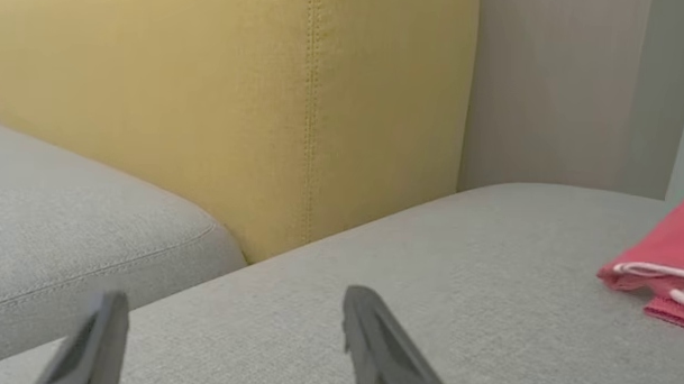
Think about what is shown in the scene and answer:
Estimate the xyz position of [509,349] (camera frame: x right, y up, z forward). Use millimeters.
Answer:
(81, -78, 281)

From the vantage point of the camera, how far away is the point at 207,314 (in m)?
0.315

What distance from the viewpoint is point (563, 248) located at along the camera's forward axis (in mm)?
424

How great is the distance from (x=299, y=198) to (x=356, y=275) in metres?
0.247

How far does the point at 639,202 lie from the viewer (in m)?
0.560

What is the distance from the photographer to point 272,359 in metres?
0.264

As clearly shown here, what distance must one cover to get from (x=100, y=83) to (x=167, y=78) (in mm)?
202

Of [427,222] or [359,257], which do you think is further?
[427,222]

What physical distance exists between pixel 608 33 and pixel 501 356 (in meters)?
0.516

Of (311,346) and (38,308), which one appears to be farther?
(38,308)

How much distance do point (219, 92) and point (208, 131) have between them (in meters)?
0.053

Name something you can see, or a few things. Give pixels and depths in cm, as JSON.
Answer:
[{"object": "yellow backrest", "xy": [233, 56], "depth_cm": 60.2}]

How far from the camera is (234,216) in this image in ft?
2.134

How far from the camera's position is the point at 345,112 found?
58.7 centimetres

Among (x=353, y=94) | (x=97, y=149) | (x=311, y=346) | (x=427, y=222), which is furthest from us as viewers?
(x=97, y=149)

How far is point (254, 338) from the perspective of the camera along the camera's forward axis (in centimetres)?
28.4

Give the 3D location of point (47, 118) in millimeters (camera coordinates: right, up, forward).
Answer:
(-569, 149, 1005)

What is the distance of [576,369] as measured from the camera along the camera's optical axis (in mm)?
269
